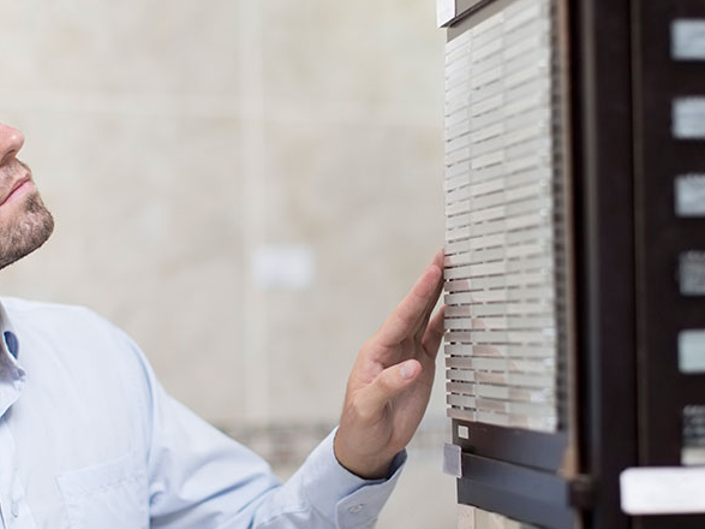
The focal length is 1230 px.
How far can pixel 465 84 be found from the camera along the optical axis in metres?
1.09

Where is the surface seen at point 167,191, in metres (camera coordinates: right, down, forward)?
(-0.42, -0.16, 2.78)

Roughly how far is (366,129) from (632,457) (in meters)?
2.19

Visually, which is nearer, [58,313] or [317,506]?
[317,506]

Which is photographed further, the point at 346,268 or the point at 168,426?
the point at 346,268

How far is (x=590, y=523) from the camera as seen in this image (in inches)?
34.9

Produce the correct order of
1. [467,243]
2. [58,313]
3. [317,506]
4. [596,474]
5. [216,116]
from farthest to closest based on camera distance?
[216,116] > [58,313] > [317,506] > [467,243] > [596,474]

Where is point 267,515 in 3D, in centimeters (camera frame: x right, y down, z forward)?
(-11, 32, 156)

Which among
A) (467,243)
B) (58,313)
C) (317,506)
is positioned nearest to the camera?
(467,243)

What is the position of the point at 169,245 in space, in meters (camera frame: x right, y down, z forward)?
(-0.41, -0.04, 2.77)

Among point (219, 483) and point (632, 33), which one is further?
point (219, 483)

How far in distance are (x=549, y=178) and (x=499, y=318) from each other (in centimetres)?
16

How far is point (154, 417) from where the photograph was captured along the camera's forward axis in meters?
1.69

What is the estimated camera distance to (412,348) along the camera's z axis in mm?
1309

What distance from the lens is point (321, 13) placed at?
2.97m

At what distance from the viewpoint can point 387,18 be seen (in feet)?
9.99

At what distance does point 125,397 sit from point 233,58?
54.2 inches

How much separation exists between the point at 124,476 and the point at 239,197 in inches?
53.7

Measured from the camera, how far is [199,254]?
2810mm

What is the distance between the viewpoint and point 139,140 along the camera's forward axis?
2.74 m

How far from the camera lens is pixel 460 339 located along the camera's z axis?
1.13m

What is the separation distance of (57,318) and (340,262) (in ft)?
4.34

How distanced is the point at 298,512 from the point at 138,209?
1.38m
